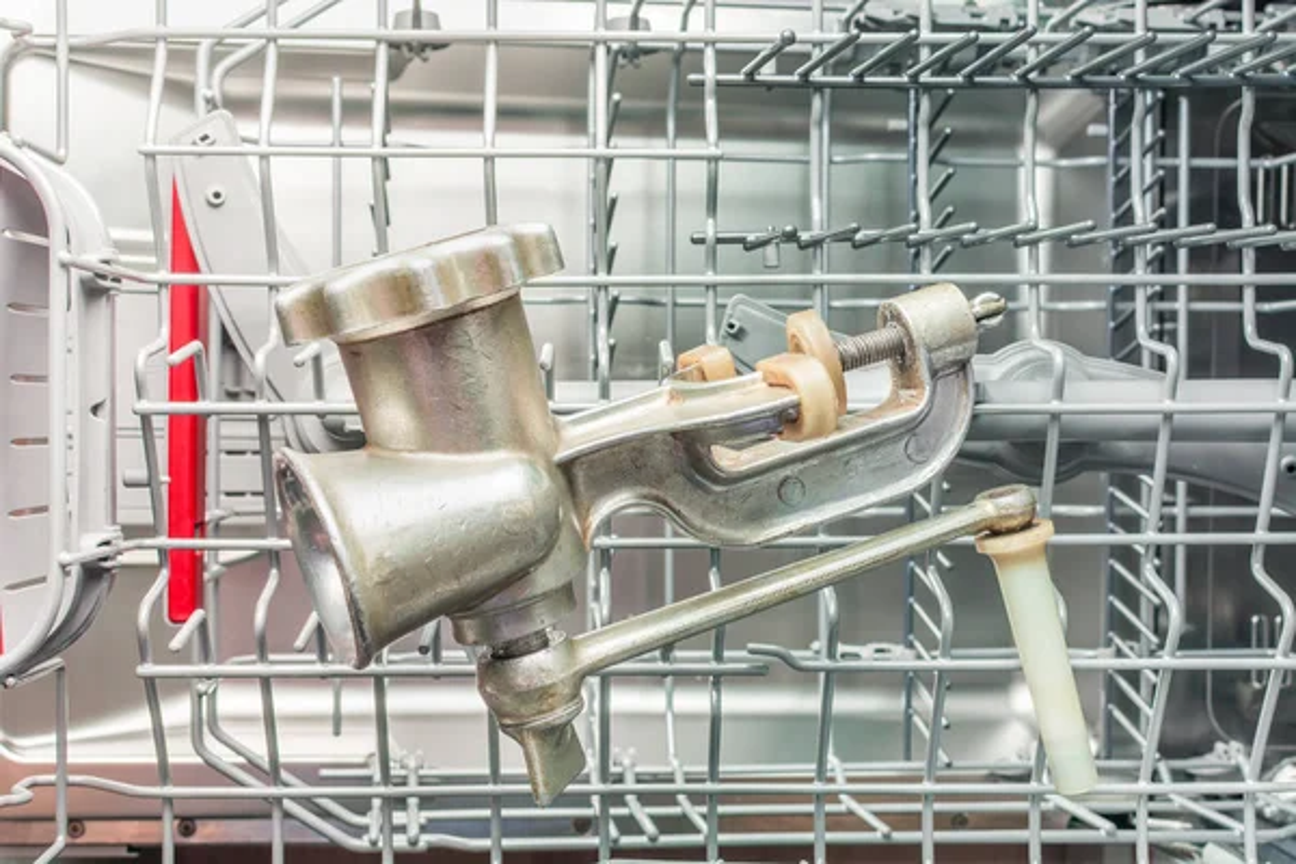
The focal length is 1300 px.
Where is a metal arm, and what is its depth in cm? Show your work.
Position in the image: (569, 659)
Edges: (495, 716), (1027, 491)
Apparent span = sqrt((1027 - 495)**2 + (716 - 491)**2) = 578 px
Actual span ~ 17.9 cm
Depth = focal length * actual span / apparent span = 1300 * 17.9 / 578 = 40.3 cm
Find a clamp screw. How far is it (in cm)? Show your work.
Position in the image: (895, 338)
Edges: (841, 357), (1007, 303)
Apparent span = sqrt((1007 - 841)**2 + (357 - 303)**2) = 175 px
Actual span ~ 5.6 cm
Depth = focal length * actual span / apparent span = 1300 * 5.6 / 175 = 41.6 cm
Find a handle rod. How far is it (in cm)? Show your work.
Position in the image: (798, 582)
Edges: (577, 655), (1031, 500)
Apparent span = sqrt((1031 - 577)**2 + (655 - 500)**2) = 480 px
Actual span ~ 15.0 cm
Depth = focal length * actual span / apparent span = 1300 * 15.0 / 480 = 40.6 cm
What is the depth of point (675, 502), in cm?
41.7
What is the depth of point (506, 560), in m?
0.37
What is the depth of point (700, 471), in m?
0.42
